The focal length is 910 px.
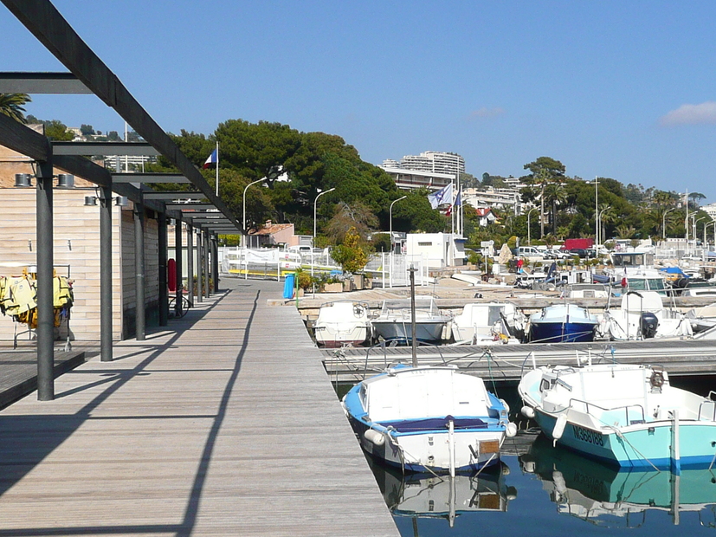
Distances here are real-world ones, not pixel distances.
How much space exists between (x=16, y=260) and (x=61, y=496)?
11.4 meters

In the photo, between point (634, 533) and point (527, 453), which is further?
point (527, 453)

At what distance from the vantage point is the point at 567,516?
12.2 meters

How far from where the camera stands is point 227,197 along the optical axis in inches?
2919

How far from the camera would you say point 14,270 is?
17.4 metres

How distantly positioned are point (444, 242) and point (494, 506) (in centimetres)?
5530

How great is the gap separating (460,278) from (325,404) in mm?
40606

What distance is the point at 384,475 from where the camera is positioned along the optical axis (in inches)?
535

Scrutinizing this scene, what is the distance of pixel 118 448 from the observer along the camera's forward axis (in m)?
8.79

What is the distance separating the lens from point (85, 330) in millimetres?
18007

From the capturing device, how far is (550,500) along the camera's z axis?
42.7 ft

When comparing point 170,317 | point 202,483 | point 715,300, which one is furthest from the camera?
point 715,300

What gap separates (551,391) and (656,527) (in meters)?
4.23

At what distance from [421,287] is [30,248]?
87.4 feet

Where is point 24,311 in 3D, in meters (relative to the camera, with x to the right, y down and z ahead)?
(-5.87, 0.76, 16.21)

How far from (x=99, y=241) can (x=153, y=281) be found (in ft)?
23.2

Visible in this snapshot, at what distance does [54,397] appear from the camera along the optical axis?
1166 centimetres

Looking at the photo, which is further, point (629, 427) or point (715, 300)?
point (715, 300)

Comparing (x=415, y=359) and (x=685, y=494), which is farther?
(x=415, y=359)

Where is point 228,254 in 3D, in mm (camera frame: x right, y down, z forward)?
(-9478, -1042, 66774)

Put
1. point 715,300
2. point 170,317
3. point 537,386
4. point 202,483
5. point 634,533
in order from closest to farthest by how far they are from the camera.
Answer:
point 202,483
point 634,533
point 537,386
point 170,317
point 715,300

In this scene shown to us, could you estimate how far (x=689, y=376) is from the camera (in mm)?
20419

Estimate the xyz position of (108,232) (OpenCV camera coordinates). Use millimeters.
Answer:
(-3981, -574, 14658)
